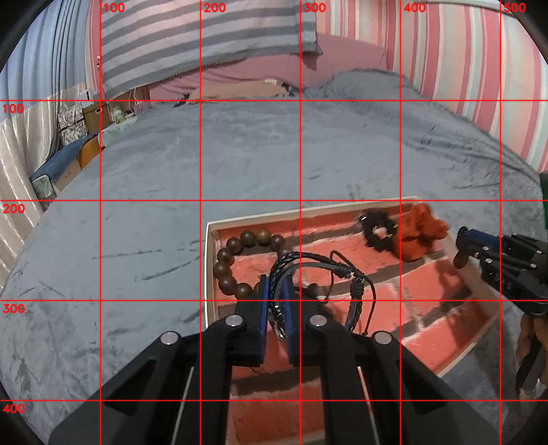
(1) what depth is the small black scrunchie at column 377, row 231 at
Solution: 0.279m
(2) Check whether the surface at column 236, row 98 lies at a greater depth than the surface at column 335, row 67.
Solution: nope
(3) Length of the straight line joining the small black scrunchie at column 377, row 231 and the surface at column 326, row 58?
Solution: 1.677m
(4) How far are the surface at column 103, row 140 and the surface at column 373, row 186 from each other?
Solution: 1.835m
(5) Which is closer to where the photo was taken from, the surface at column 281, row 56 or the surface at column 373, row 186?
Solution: the surface at column 373, row 186
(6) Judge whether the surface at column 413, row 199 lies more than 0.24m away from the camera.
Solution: yep
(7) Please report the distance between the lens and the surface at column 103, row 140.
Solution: 1.160m
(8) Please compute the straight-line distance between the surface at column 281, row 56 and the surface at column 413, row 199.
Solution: 1.553m
